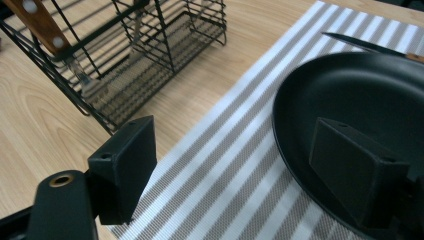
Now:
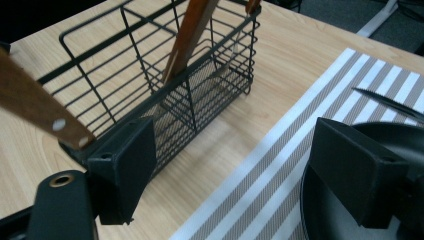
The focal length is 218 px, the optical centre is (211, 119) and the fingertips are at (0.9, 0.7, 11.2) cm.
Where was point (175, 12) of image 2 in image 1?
out of view
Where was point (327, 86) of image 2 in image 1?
[299, 33]
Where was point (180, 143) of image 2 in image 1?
[156, 86]
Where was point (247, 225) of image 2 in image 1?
[226, 149]
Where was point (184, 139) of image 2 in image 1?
[160, 83]
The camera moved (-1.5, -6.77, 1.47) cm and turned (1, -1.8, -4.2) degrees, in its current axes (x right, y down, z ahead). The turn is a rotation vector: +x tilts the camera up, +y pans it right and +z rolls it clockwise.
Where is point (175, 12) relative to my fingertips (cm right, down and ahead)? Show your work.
Match in image 1: out of view, so can't triangulate
Estimated depth ~ 22.9 cm
Right of the camera ~ -3.8 cm
Down from the camera ~ -11.4 cm
From the fingertips = (right, down, depth) - fingertips = (-3.8, -11.4, 22.9) - (0.9, 0.7, 11.2) = (-4.7, -12.1, 11.7) cm
Is that point where the fingertips would close? no
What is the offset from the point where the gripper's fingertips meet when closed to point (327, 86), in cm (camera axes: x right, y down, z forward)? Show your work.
Match in image 1: (299, 33)
Lens distortion: small
Without the rotation = (299, 33) rotated by (-1, 1.8, 4.2) degrees = (312, 43)
Disparity in y = 43 - 86 = -43 px
Pixels from centre = 43 - 119 = -76 px
Depth = (focal length * move down - pixels from centre * move ahead) / disparity = (218 * (-6.77) - (-76) * 1.47) / (-43) = (-1475.86 - (-111.72)) / (-43) = -1364.14 / (-43) = 31.7 cm
Right of the camera = (x - centre x) * depth / focal length = (327 - 211) * 31.7 / 218 = 16.9 cm
Down from the camera = (y - centre y) * depth / focal length = (86 - 119) * 31.7 / 218 = -4.8 cm
From the fingertips = (right, down, depth) - fingertips = (16.9, -4.8, 31.7) - (0.9, 0.7, 11.2) = (16.0, -5.5, 20.5) cm
Is that point where the fingertips would close? no
